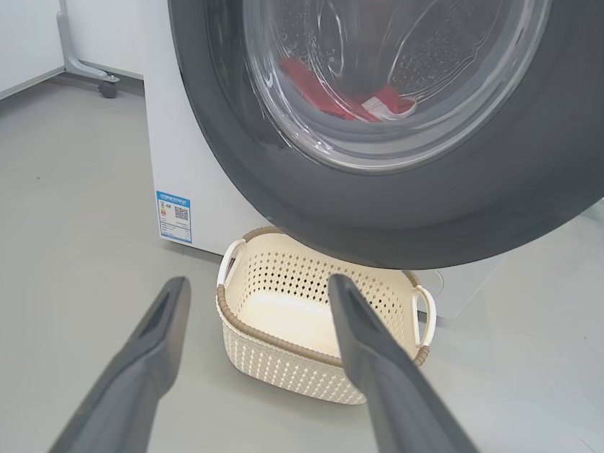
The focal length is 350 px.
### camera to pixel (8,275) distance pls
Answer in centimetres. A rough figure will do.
54 centimetres.

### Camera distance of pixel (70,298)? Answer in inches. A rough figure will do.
Roughly 21 inches from the viewpoint.

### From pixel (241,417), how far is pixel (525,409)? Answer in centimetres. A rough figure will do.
Somewhere around 46 centimetres.

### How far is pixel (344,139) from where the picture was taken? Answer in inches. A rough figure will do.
About 20 inches.

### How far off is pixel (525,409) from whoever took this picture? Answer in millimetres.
Maybe 588 millimetres.

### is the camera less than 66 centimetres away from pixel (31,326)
Yes

